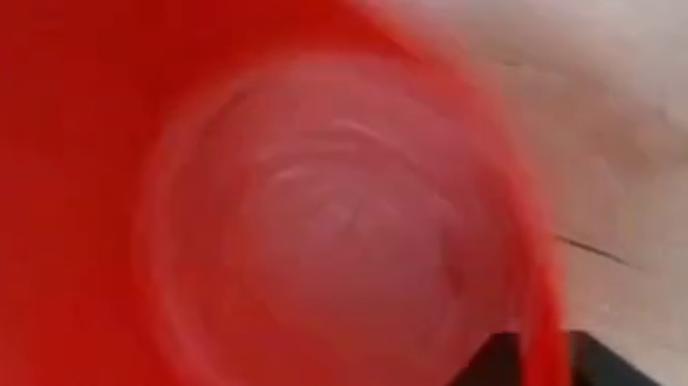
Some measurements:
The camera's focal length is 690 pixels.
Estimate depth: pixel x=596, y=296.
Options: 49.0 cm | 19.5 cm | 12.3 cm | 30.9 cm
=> 12.3 cm
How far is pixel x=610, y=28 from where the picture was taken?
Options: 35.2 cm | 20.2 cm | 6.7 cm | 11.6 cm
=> 11.6 cm
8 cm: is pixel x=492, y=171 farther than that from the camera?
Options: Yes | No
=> Yes
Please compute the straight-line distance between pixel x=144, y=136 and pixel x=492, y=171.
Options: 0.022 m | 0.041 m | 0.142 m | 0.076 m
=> 0.076 m
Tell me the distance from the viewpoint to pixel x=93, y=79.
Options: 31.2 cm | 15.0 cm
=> 15.0 cm
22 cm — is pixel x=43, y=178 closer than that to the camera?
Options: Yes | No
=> Yes
